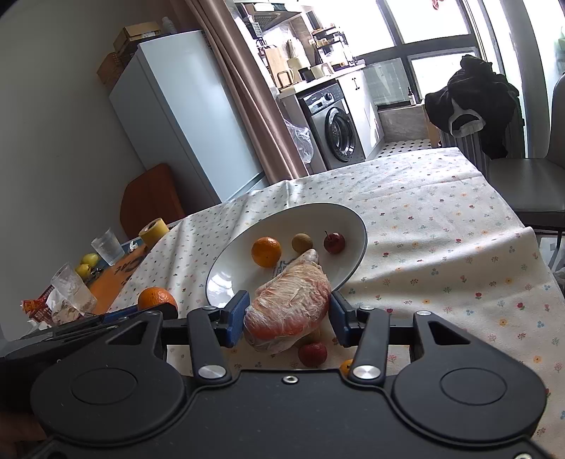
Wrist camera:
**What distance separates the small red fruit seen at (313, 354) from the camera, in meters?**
0.197 meters

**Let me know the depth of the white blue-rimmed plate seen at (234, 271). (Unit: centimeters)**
34.8 centimeters

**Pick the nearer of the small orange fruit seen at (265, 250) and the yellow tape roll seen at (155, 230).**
the small orange fruit

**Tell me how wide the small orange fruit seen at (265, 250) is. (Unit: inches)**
1.5 inches

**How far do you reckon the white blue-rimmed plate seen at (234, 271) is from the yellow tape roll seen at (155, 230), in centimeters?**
38.7 centimeters

